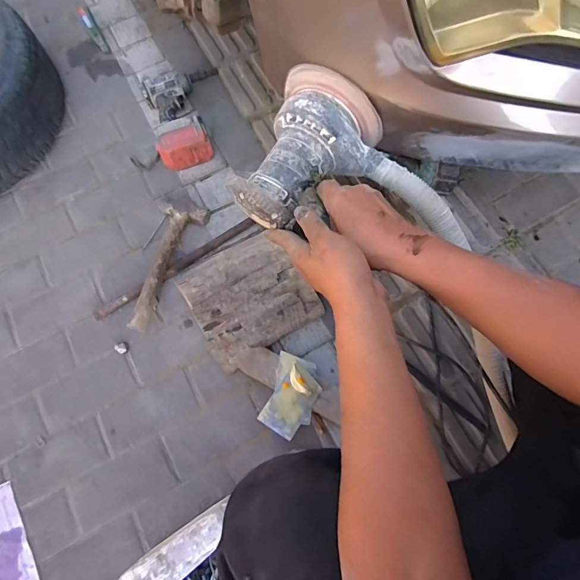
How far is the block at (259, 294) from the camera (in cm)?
85.0
